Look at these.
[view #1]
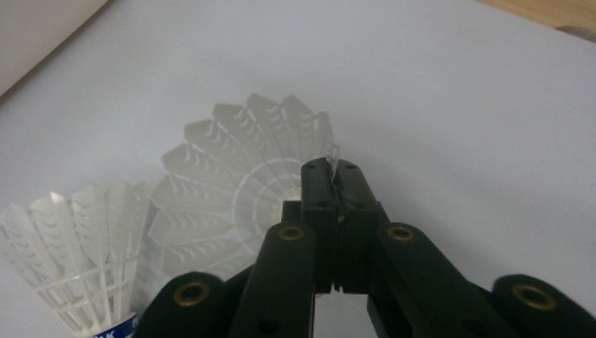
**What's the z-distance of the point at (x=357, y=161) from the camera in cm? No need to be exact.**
17 centimeters

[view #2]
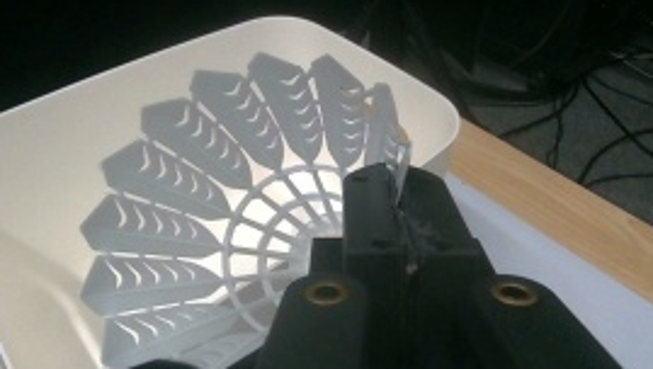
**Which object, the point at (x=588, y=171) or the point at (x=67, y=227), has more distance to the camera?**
the point at (x=588, y=171)

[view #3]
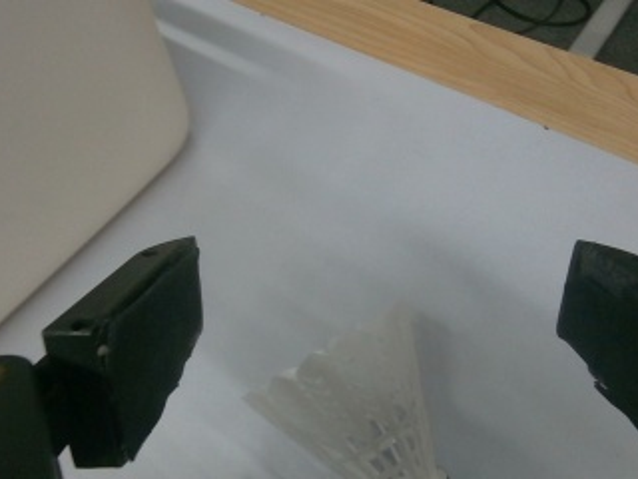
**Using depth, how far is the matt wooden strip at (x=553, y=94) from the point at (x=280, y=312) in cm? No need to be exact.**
23 centimeters

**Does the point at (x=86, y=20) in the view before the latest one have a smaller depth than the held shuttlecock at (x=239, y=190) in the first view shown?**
nope

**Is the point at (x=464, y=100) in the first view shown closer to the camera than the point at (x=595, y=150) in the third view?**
yep

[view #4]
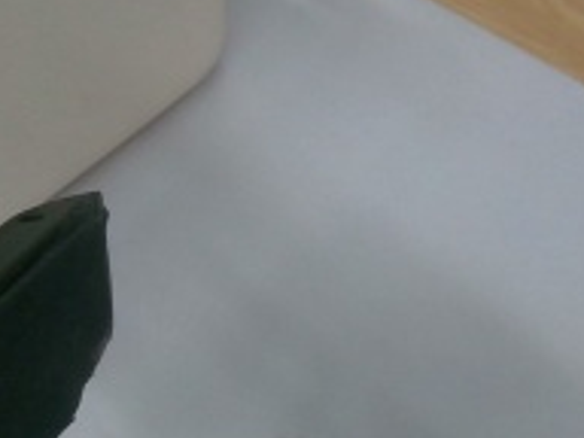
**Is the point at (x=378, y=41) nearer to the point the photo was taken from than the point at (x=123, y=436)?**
nope

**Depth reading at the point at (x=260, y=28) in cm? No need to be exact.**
32 centimeters

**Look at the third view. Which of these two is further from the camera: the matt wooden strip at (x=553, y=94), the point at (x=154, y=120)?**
the matt wooden strip at (x=553, y=94)

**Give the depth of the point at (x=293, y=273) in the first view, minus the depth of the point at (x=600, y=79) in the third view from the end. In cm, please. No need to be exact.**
-168 centimeters

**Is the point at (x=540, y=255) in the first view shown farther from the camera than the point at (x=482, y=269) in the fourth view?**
nope

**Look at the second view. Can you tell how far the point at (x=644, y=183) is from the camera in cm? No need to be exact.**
139 centimeters

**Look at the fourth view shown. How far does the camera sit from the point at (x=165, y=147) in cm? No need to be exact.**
28 centimeters

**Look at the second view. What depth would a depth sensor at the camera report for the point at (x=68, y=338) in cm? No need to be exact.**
35 centimeters

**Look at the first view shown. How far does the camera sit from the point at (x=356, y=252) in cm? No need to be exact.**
8 centimeters

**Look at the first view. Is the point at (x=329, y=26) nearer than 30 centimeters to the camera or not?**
yep

